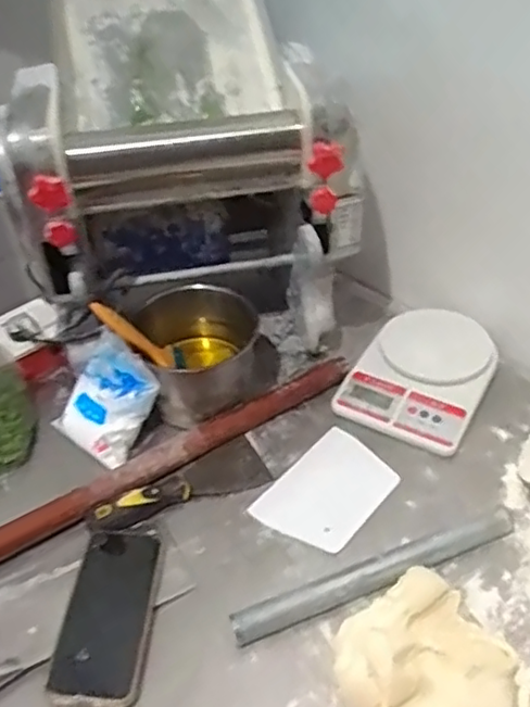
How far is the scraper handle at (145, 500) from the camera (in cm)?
70.7
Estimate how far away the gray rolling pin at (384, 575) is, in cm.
63.5
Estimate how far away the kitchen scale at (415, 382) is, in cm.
82.6
